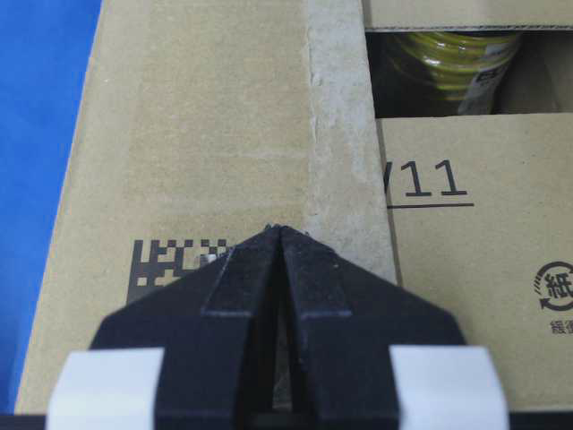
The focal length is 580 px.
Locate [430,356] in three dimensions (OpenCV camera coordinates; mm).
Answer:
(21, 19, 82)

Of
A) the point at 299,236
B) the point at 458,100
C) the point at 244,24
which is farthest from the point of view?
the point at 458,100

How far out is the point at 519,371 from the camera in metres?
0.158

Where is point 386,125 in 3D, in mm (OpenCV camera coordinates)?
(35, -33, 199)

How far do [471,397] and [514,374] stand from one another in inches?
3.49

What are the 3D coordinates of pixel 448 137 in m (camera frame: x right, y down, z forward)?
(0.056, -0.029, 0.197)

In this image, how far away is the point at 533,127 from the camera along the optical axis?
199 mm

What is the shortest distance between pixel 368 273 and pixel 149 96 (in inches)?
4.56

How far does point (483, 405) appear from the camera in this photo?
0.259 ft

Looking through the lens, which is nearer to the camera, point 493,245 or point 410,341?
point 410,341

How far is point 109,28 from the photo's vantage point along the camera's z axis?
0.215 meters

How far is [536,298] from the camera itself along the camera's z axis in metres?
0.168

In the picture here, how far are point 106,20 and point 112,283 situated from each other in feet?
0.356

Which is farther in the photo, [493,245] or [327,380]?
[493,245]

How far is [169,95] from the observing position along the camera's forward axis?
20.0cm

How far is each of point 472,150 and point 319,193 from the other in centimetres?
5.5

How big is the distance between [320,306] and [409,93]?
0.227m

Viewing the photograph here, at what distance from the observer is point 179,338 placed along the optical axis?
0.294 feet

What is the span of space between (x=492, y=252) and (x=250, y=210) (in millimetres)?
74

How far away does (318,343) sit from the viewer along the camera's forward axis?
9.0 cm

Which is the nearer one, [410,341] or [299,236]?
[410,341]

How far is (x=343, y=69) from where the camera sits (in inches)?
8.26

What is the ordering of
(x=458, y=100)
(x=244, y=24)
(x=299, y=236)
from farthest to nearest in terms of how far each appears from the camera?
(x=458, y=100), (x=244, y=24), (x=299, y=236)
